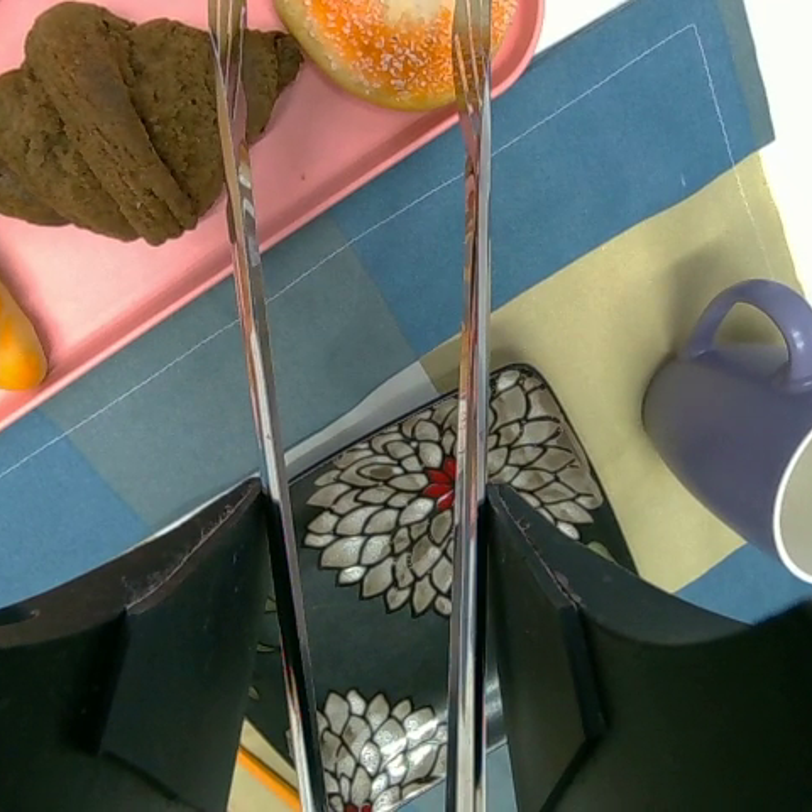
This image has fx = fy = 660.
Prompt: The gripper needs to line up with the pink plastic tray seen at (141,295); what side-to-side move does that take in cm? A rough figure will do. Just the number. Use signs: + is right.
Response: -9

Prompt: Would you say the dark brown croissant seen at (107,110) is less than 7 cm from the gripper's fingertips? True or false?
Response: false

Prompt: find the forward offset of the pink plastic tray seen at (141,295) from the fingertips along the gripper's axis
Report lengths in cm. A rough figure will do. Just the number.
Response: 11

